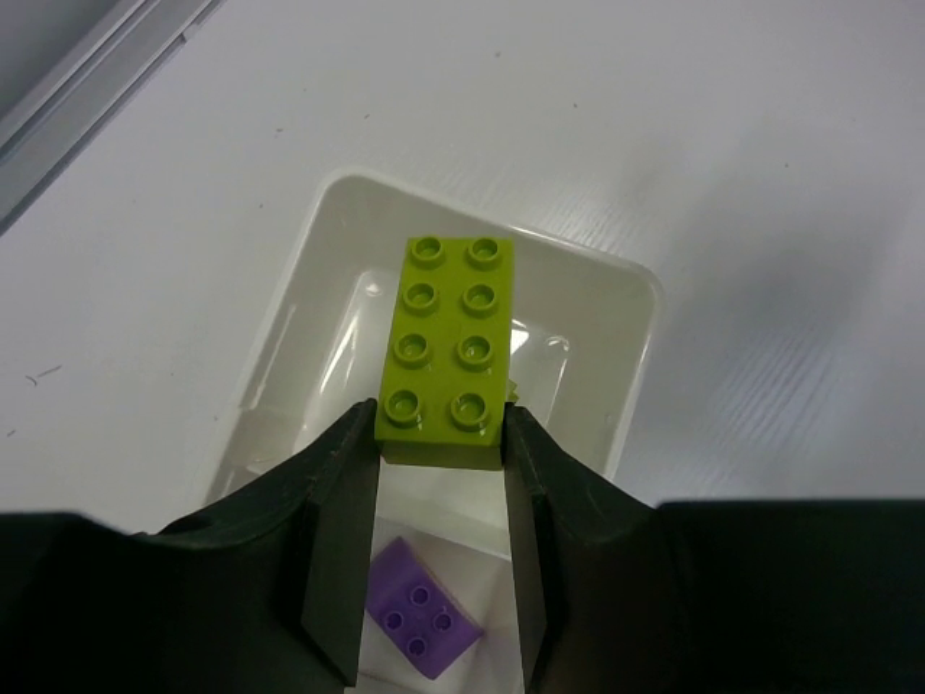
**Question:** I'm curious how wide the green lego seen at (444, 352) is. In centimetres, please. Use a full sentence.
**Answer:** The green lego seen at (444, 352) has a width of 3.0 centimetres.

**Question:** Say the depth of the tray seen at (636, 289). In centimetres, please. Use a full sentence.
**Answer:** Seen from the camera, the tray seen at (636, 289) lies at a depth of 22.7 centimetres.

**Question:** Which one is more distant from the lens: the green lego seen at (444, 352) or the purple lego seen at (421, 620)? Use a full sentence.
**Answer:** Between the green lego seen at (444, 352) and the purple lego seen at (421, 620), the more distant from the lens is the purple lego.

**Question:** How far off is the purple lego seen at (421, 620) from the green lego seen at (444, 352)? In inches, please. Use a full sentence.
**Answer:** In the real scene, the green lego seen at (444, 352) and the purple lego seen at (421, 620) are separated by 6.9 inches, point to point.

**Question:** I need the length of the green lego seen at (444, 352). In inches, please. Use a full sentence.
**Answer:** From one end to the other, the green lego seen at (444, 352) is roughly 2.5 inches.

